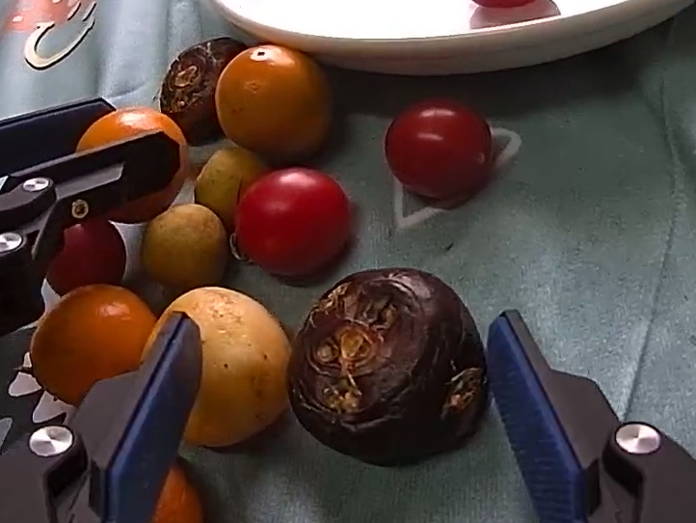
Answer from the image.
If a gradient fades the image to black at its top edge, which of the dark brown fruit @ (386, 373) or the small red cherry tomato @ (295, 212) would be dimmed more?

The small red cherry tomato.

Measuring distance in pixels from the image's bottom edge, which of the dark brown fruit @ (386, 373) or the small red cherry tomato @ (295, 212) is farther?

The small red cherry tomato.

